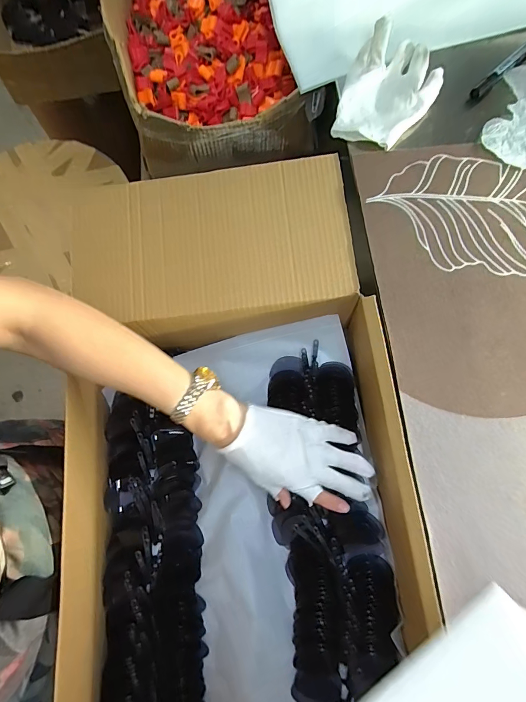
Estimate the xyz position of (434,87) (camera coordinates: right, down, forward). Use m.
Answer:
(0.215, -0.331, 0.459)

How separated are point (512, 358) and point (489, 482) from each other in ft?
0.415

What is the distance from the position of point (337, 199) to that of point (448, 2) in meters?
0.387

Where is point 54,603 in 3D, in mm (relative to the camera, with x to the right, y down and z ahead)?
(-191, 231, 336)

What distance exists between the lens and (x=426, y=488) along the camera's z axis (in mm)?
338

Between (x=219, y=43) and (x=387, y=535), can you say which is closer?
(x=387, y=535)

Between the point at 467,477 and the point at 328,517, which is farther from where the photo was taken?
the point at 328,517

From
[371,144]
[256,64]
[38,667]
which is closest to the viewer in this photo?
[38,667]

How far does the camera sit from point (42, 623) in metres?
0.322

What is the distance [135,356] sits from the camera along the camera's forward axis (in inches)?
13.59

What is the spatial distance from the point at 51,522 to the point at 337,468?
11.44 inches

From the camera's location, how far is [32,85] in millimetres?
827

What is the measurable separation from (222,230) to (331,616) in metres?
0.440

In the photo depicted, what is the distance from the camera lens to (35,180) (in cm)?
91.5

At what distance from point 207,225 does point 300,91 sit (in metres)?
0.238

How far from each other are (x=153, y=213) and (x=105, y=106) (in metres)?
0.768

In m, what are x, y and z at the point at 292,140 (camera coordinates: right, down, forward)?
(0.046, -0.328, 0.571)

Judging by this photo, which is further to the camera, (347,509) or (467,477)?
(347,509)

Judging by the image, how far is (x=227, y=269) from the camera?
0.430 m

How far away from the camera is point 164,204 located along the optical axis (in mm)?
440

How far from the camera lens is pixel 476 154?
447mm

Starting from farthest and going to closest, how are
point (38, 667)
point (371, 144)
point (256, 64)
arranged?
point (256, 64) > point (371, 144) > point (38, 667)

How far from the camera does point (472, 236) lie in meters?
0.418
